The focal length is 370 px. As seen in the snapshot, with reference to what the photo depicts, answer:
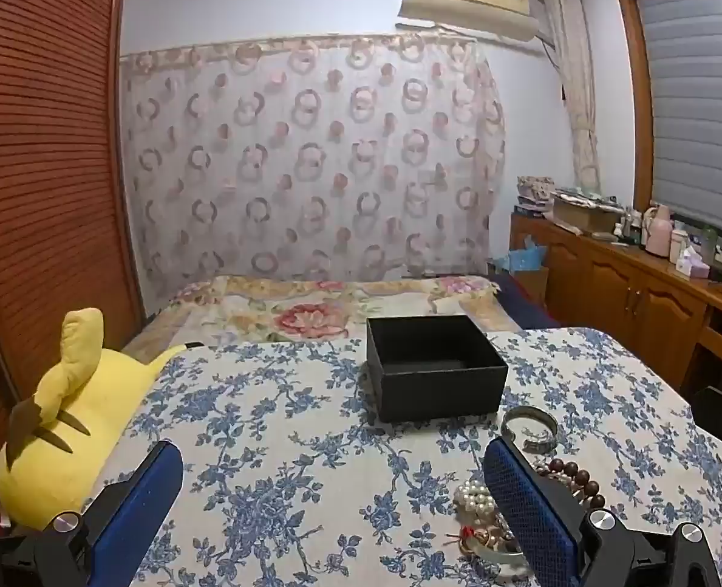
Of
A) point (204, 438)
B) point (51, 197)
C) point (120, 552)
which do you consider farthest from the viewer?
point (51, 197)

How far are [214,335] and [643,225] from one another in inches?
78.85

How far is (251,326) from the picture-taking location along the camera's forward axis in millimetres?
1192

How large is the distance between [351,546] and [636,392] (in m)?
0.404

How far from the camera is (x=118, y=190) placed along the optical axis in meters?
1.082

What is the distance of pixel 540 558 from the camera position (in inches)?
2.50

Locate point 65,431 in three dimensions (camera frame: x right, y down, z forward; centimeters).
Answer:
(-44.7, 19.7, 40.6)

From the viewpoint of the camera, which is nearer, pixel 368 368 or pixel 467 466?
pixel 467 466

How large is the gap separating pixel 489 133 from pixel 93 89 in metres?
2.089

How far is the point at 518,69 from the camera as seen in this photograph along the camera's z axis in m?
2.006

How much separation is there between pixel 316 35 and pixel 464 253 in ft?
5.357

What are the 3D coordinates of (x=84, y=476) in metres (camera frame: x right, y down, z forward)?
(-0.381, 0.243, 0.363)

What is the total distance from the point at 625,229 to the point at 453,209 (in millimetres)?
1049

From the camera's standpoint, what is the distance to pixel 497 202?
2302 millimetres

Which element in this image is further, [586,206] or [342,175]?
[342,175]

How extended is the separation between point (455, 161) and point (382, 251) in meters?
0.726

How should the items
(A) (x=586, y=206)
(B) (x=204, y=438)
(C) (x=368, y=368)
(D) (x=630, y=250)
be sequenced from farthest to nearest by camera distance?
1. (A) (x=586, y=206)
2. (D) (x=630, y=250)
3. (C) (x=368, y=368)
4. (B) (x=204, y=438)

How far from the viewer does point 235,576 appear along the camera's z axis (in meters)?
0.185

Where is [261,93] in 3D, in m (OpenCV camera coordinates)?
(-0.543, -1.166, 1.885)

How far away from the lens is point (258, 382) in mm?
414

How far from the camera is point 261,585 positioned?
18.1 centimetres

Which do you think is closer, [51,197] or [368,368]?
[368,368]

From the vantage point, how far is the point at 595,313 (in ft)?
5.116
